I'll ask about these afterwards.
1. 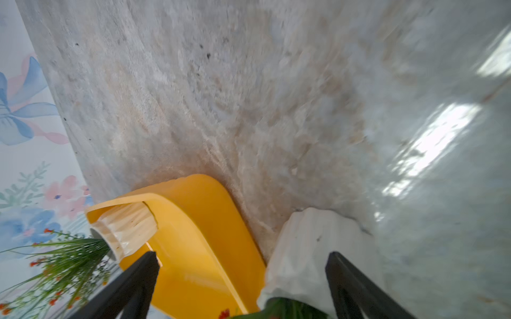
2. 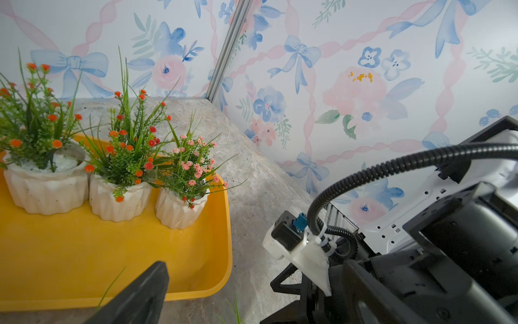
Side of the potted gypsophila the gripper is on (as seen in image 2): right
